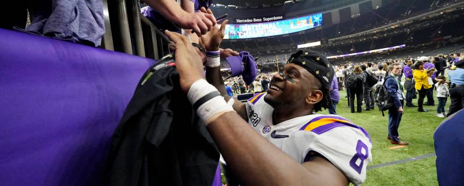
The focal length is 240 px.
Hey, how wide's the purple cap?
Maybe 19 centimetres.
